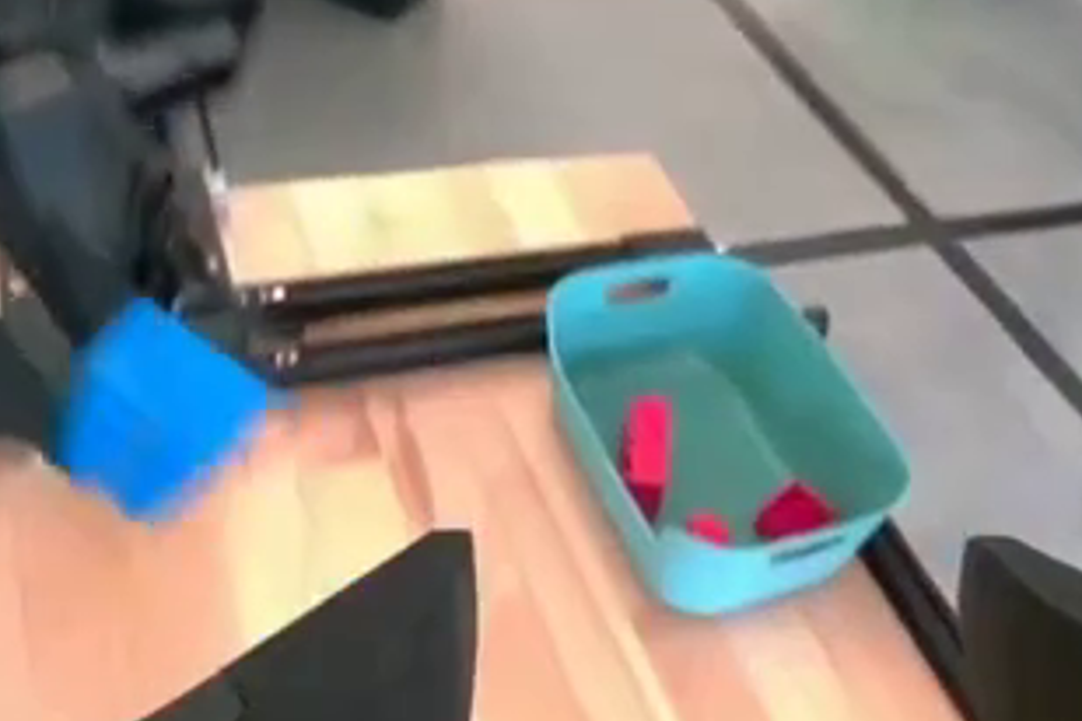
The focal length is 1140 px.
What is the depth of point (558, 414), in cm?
67.0
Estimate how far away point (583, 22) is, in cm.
272.6
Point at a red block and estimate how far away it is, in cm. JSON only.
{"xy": [646, 456], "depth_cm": 63.0}
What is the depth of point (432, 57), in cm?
250.5
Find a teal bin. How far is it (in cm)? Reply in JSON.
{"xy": [667, 323], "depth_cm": 70.8}
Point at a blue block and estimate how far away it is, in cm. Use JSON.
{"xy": [162, 411], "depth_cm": 22.5}
